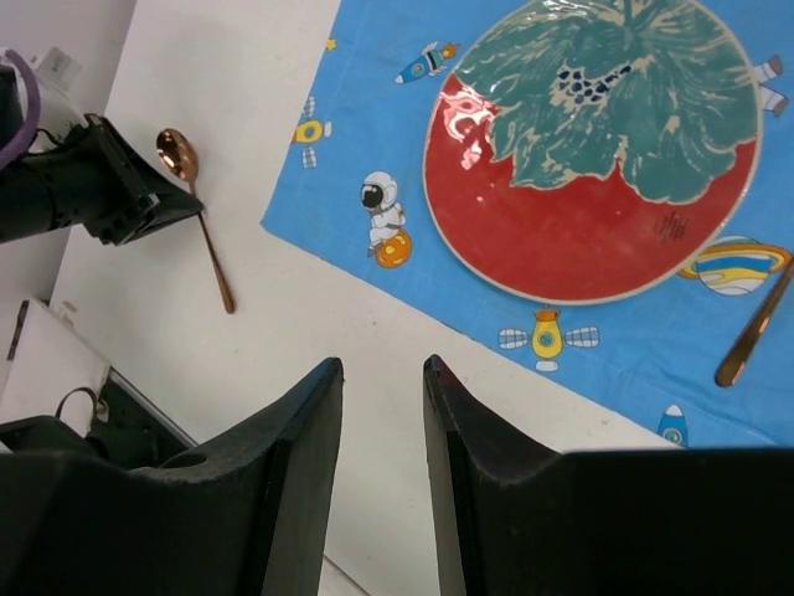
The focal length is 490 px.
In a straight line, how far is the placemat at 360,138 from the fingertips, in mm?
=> 330
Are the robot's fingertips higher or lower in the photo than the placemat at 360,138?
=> Lower
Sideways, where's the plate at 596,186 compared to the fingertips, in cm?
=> 14.1 right
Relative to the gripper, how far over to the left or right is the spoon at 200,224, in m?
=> 0.207 left
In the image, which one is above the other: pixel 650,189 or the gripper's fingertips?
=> Pixel 650,189
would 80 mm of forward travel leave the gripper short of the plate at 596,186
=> Yes
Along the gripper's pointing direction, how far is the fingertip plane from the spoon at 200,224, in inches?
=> 12.7
